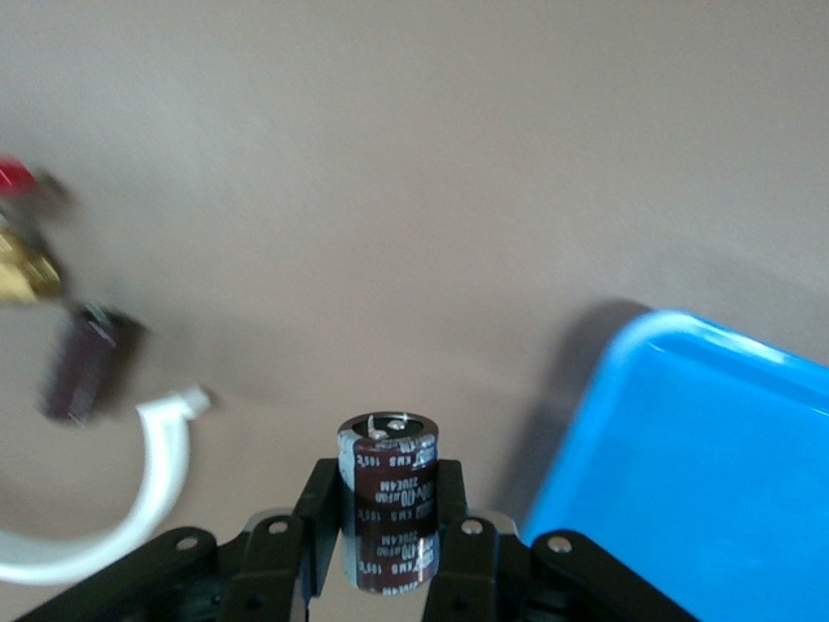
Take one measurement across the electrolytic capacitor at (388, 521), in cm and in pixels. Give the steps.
Physical span ≈ 5.2 cm
Endpoints: (388, 412), (388, 595)
Span in the image = 595 - 412 = 183 px
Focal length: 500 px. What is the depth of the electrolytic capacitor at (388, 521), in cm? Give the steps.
Distance from the camera = focal length * physical span / span in the image = 500 * 5.2 / 183 = 14.2 cm
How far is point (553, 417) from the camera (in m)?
0.31
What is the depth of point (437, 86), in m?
0.28
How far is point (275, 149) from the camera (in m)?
0.28
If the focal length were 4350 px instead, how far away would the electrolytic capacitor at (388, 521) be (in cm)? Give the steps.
Distance from the camera = focal length * physical span / span in the image = 4350 * 5.2 / 183 = 123.6 cm
